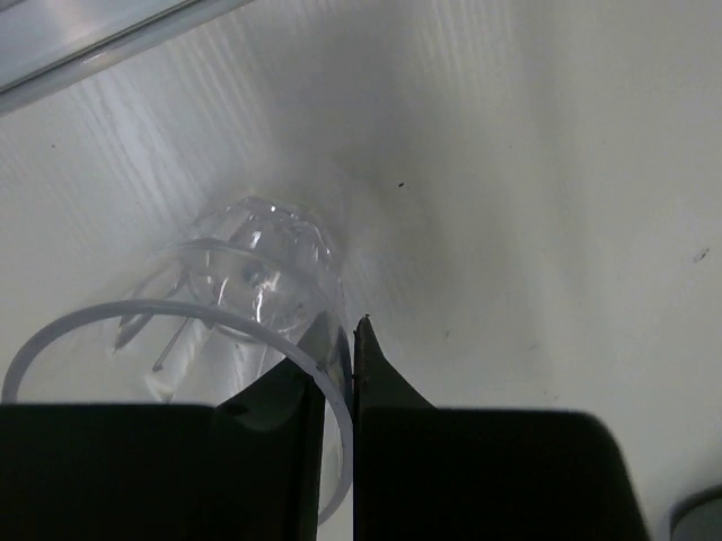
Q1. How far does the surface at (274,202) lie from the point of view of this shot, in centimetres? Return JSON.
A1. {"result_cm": 17}

